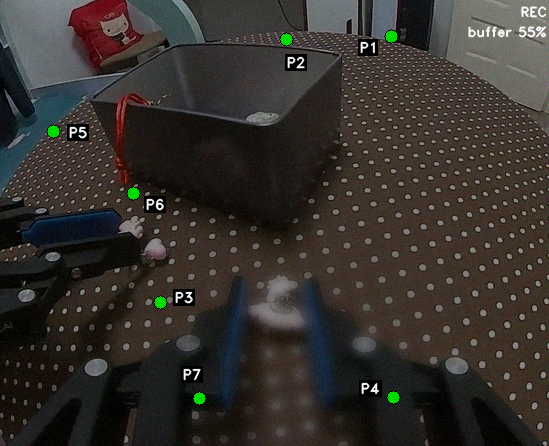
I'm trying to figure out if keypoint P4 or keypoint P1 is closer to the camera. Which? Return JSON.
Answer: {"estimate": "keypoint P4"}
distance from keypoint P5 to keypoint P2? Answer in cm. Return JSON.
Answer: {"estimate_cm": 33.7}
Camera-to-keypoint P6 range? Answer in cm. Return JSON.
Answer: {"estimate_cm": 20.3}
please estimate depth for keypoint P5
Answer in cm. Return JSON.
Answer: {"estimate_cm": 29.0}
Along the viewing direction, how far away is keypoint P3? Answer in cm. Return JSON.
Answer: {"estimate_cm": 14.7}
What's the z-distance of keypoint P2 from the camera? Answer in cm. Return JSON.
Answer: {"estimate_cm": 37.8}
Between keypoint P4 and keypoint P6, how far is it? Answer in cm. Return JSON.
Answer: {"estimate_cm": 20.2}
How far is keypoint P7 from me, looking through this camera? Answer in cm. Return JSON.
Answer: {"estimate_cm": 6.5}
